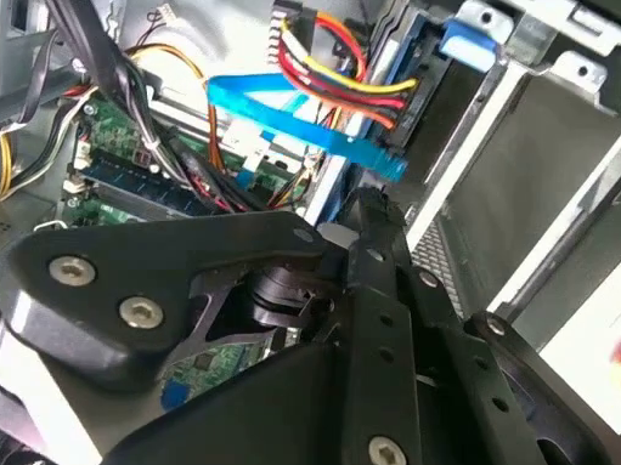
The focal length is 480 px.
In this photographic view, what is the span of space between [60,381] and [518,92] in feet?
0.983

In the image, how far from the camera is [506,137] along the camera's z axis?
28.6 centimetres

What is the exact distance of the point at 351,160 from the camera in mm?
172

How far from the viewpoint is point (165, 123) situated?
1.077 feet

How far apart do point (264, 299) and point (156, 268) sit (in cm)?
3.4

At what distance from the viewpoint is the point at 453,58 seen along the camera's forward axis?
0.156m

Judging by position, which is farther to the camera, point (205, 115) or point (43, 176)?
point (43, 176)

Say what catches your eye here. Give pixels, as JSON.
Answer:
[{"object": "flat blue wire", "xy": [298, 123]}]

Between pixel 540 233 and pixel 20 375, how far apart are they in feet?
0.678

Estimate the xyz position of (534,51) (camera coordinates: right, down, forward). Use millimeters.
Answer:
(73, -59, 154)

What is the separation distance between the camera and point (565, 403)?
0.095m

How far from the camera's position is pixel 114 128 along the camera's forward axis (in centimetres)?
32.3

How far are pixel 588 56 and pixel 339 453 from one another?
144 mm

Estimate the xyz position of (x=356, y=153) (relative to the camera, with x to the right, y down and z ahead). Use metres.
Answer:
(0.016, -0.028, 0.170)

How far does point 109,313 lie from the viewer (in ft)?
0.233

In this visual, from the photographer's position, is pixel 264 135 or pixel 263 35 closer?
pixel 264 135

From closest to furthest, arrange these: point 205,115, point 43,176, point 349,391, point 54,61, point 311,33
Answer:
point 349,391
point 311,33
point 54,61
point 205,115
point 43,176

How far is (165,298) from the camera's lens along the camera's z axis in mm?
78
